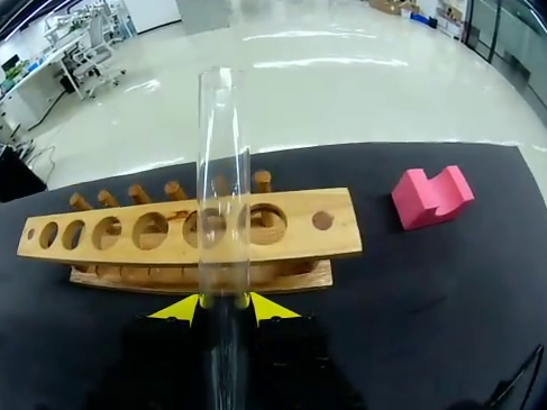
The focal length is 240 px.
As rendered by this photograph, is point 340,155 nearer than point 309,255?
No

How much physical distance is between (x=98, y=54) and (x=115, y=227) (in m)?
3.132

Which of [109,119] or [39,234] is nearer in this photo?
[39,234]

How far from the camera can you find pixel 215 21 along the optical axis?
2663mm

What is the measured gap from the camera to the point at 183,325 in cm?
7.0

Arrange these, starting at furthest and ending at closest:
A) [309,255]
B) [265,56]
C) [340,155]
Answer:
[265,56], [340,155], [309,255]

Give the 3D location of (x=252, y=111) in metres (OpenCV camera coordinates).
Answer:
(-0.134, -0.661, 1.592)

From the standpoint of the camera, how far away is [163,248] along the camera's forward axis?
4.17 inches

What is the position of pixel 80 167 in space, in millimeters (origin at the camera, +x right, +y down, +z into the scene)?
(-1448, -301, 1352)

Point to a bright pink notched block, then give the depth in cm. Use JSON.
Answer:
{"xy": [431, 196], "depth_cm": 17.7}

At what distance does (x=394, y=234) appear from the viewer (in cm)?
19.8

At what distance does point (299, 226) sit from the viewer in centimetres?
11.1

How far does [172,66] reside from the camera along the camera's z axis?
2.124 metres

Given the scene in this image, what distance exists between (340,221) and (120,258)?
0.371 ft

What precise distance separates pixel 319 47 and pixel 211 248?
2.875m

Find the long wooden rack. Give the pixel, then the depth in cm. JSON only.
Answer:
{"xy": [111, 235], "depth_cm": 11.5}

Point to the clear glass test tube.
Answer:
(222, 196)

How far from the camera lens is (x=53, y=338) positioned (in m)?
0.130

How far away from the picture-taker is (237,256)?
9.1 cm

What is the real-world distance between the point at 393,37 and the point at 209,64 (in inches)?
116.07
